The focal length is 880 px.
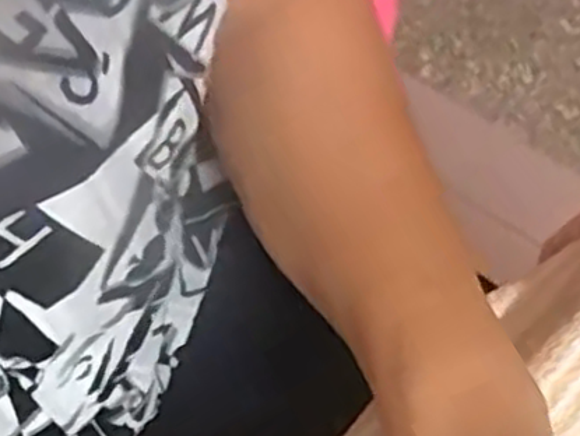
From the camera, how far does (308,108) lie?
0.32 m

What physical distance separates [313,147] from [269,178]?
2.2cm

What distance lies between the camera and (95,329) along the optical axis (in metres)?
0.28

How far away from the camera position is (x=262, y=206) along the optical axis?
33.4 centimetres

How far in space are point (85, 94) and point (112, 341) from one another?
0.324ft

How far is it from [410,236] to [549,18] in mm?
864

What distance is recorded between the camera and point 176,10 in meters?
0.25

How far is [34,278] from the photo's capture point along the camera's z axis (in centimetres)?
24.5

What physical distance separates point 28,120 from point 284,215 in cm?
11.9

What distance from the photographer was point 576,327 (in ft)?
1.07

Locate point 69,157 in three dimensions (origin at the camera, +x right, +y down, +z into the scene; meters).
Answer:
(-0.057, -0.015, 0.230)

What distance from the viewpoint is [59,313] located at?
0.851ft

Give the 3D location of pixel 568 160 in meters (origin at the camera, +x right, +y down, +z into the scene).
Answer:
(0.310, -0.063, 0.991)

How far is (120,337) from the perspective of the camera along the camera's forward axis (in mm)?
296

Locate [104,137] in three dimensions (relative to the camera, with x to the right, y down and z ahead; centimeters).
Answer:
(-4.9, -2.1, 23.5)

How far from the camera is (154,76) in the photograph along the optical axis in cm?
24.8
